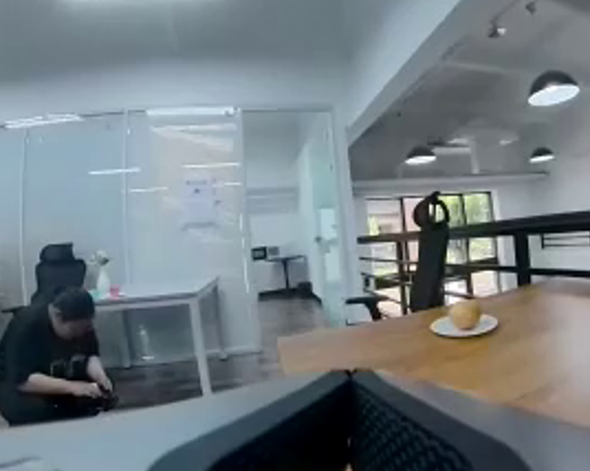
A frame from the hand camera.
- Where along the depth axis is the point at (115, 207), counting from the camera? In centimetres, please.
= 305.2
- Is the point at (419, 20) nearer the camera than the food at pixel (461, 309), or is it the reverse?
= food at pixel (461, 309)
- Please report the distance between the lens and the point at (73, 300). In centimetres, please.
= 154.3
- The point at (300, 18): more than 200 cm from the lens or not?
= Yep
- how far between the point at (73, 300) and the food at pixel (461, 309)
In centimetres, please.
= 171.6
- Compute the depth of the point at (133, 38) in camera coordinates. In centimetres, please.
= 302.2
